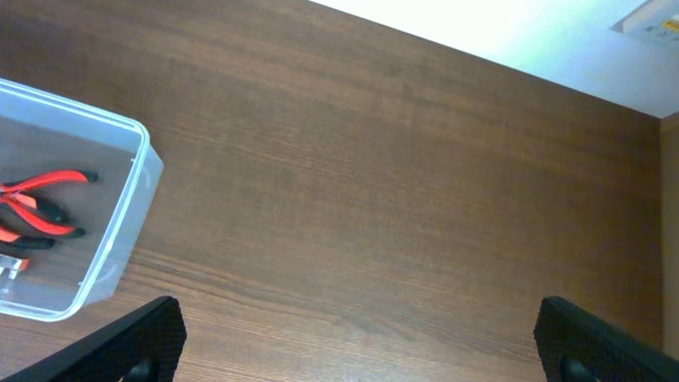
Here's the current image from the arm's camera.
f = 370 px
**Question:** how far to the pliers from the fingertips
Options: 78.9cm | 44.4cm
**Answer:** 44.4cm

